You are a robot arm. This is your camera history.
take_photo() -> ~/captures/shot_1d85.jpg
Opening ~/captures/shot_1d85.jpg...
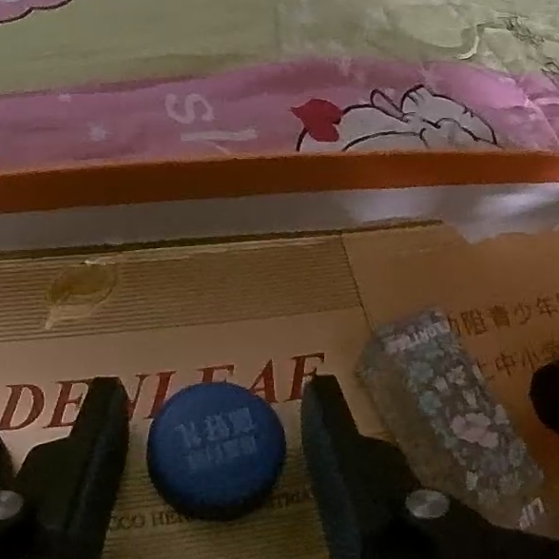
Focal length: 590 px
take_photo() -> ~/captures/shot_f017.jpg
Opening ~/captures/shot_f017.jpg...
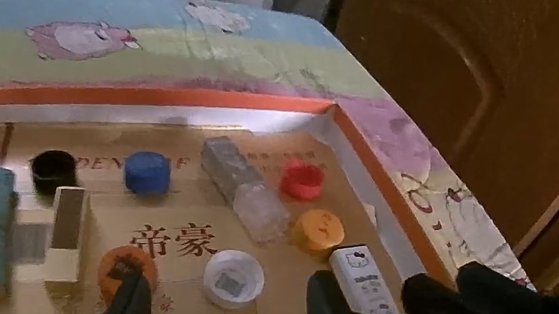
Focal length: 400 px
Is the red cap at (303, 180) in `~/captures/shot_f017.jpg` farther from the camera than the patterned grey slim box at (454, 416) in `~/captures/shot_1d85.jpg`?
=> yep
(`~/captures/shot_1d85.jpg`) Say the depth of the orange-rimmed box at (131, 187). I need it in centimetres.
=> 13.8 cm
